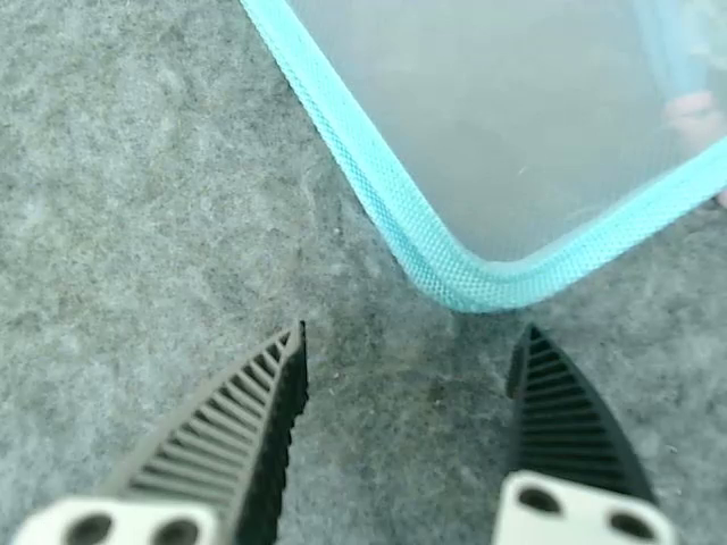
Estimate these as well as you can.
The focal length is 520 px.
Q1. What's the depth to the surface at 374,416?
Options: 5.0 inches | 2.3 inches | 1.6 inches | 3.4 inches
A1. 5.0 inches

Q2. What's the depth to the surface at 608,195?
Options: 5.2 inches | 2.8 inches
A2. 5.2 inches

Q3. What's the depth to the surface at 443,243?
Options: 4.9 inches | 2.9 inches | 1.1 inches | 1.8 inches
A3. 4.9 inches

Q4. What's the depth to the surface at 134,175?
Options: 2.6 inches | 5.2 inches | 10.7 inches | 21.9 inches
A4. 5.2 inches

